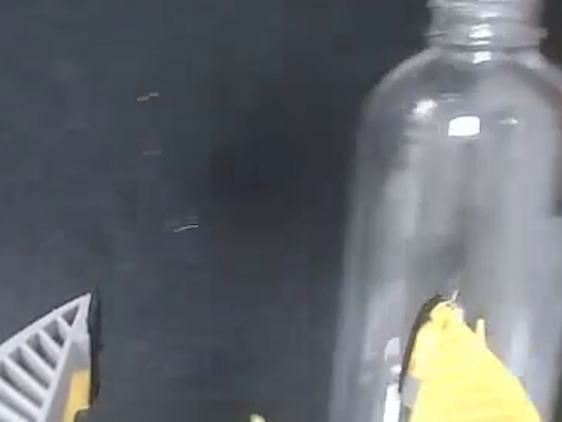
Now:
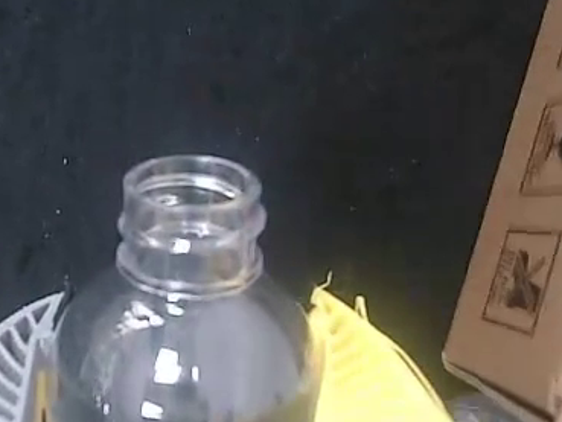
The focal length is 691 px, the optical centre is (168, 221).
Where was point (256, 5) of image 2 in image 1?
out of view
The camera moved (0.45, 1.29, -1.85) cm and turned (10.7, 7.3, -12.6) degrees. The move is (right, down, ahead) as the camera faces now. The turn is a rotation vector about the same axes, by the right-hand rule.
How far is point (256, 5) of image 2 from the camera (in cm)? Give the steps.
Same point in image 1: out of view, so can't triangulate
Depth by eye ≈ 18.2 cm
